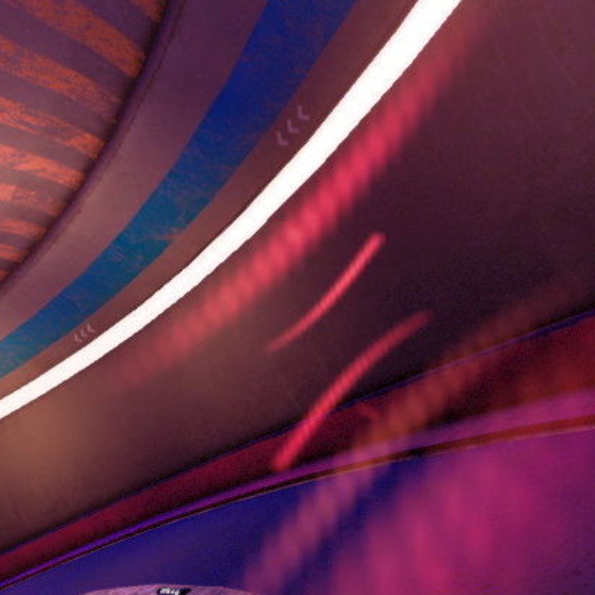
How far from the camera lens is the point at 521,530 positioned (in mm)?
4672

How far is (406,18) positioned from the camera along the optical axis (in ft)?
34.3

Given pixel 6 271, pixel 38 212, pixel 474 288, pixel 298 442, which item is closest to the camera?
pixel 474 288

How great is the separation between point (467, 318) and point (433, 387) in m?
1.90

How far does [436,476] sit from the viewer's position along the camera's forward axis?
779 centimetres

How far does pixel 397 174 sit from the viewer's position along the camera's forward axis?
1135 cm

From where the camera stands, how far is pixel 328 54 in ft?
37.4

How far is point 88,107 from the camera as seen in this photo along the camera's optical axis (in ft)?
45.0

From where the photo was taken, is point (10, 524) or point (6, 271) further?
point (10, 524)

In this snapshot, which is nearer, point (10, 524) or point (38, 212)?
point (38, 212)

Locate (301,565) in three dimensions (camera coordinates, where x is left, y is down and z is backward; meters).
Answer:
(-0.06, 4.07, -6.77)

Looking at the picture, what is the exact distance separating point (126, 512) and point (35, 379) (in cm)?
844

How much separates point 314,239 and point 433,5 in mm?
6375

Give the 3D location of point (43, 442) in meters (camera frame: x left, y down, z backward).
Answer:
(12.73, 7.42, -24.15)

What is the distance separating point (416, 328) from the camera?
39.1 ft

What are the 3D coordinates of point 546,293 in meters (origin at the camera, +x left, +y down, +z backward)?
(-5.05, -0.06, -9.10)

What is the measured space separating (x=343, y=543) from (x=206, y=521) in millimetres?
8679

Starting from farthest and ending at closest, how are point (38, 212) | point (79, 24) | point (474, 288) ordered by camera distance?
point (38, 212)
point (79, 24)
point (474, 288)

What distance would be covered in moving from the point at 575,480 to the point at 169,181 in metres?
14.3

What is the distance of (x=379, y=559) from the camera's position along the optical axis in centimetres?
566

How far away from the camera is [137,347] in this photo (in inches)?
826

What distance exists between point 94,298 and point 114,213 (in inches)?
209

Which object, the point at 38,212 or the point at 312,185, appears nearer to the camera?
the point at 312,185
